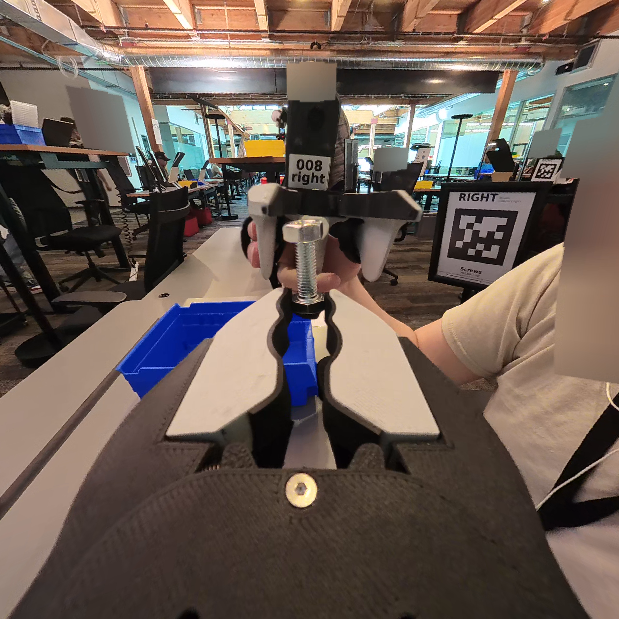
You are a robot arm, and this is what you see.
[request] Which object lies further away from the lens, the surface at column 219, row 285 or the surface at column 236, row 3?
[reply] the surface at column 236, row 3
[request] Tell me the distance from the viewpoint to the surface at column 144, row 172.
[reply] 3.95 metres
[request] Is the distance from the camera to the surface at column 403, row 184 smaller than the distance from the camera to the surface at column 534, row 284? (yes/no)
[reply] no
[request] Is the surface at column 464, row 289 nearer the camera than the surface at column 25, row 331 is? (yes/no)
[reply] yes
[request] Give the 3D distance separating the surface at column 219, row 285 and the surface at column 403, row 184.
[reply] 2.14 metres
